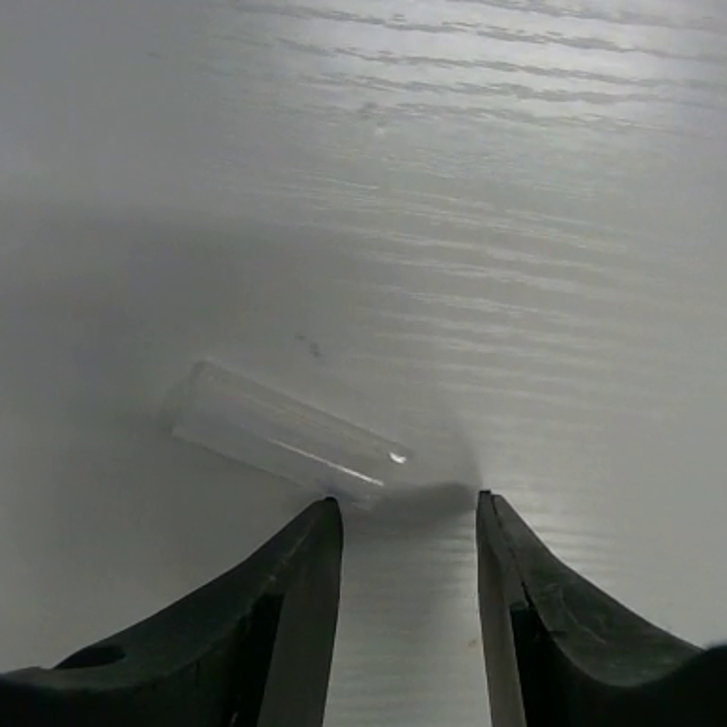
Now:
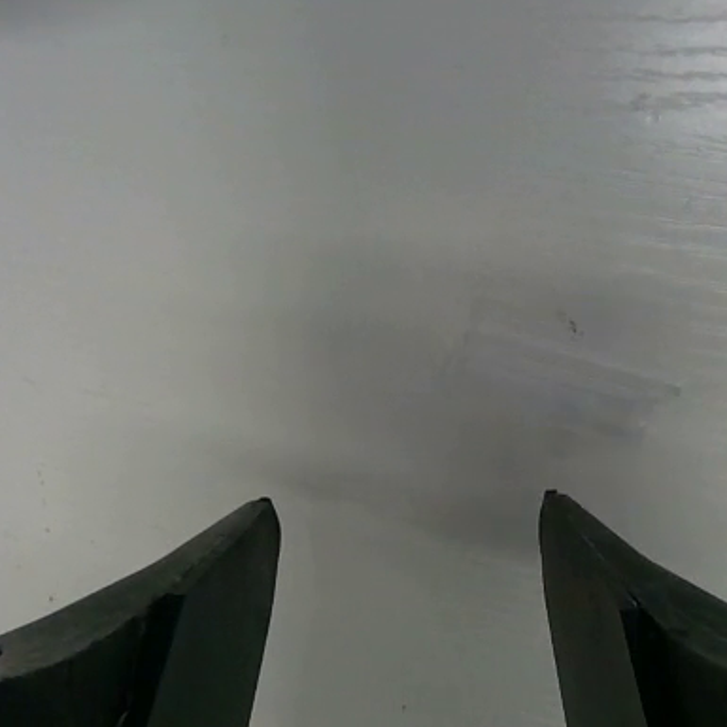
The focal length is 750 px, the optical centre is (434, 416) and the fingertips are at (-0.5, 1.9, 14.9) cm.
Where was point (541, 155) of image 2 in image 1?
[264, 164]
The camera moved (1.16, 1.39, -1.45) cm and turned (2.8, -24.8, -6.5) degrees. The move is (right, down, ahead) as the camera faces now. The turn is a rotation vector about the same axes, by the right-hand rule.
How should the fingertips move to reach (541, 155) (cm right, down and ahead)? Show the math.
Match in image 1: (264, 164)
Lens distortion: small
With the camera's turn undone = (264, 164) rotated by (-2.8, 24.8, 6.5) degrees = (621, 205)
Shift in x = 621 − 541 = 80 px
Pixels from centre = 621 − 434 = 187 px
Depth = (focal length × move right − pixels from centre × move ahead) ÷ shift = (750 × 1.16 − 187 × (-1.45)) ÷ 80 = (870 − (-271.15)) ÷ 80 = 1141.15 ÷ 80 = 14.3 cm
Right of the camera = (x − centre x) × depth ÷ focal length = (541 − 434) × 14.3 ÷ 750 = 2.0 cm
Down from the camera = (y − centre y) × depth ÷ focal length = (155 − 416) × 14.3 ÷ 750 = -5.0 cm
From the fingertips = (right, down, depth) − fingertips = (2.0, -5.0, 14.3) − (-0.5, 1.9, 14.9) = (2.5, -6.9, -0.6) cm
Between the fingers? no
